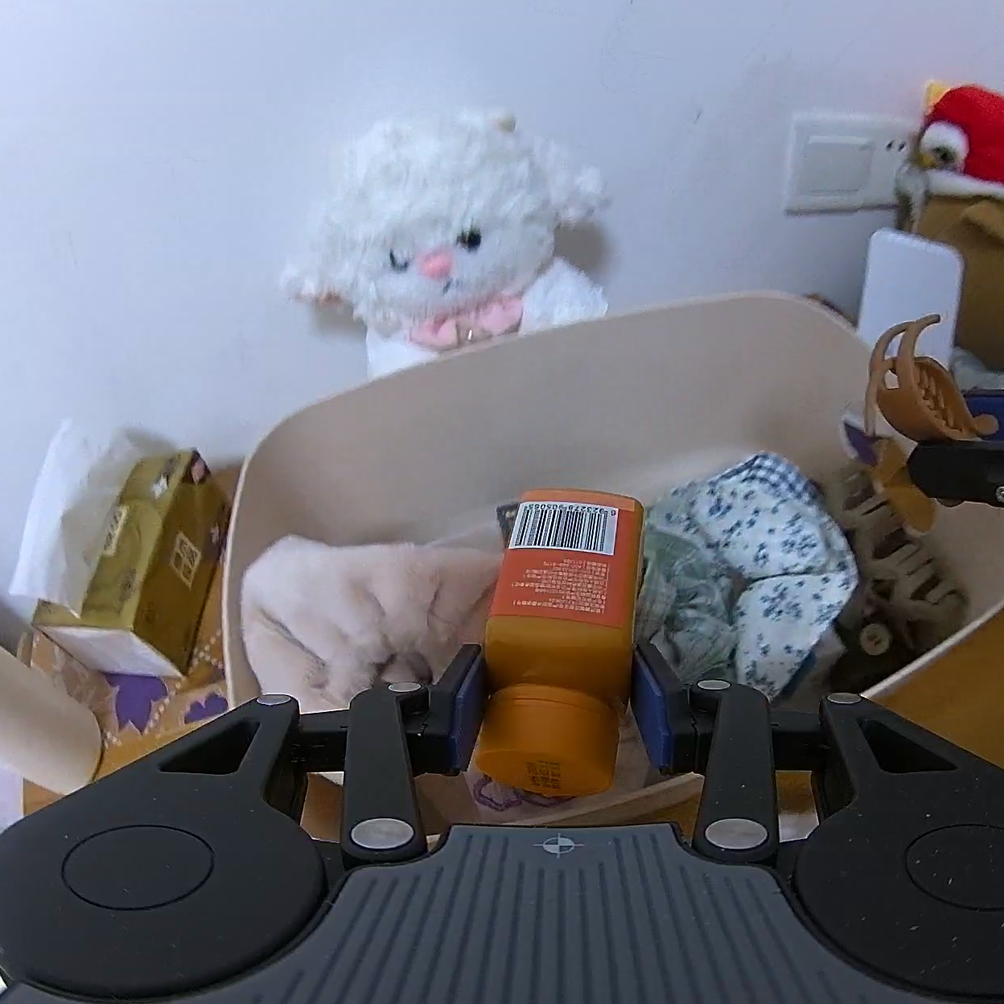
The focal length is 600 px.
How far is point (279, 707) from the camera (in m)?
0.089
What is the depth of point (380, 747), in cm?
8.1
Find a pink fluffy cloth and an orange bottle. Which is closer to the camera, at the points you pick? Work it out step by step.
Pink fluffy cloth: pixel (331, 622), depth ≈ 18.2 cm
Orange bottle: pixel (559, 629), depth ≈ 12.5 cm
Comparison: 12.5 < 18.2
Closer: orange bottle
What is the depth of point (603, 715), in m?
0.128
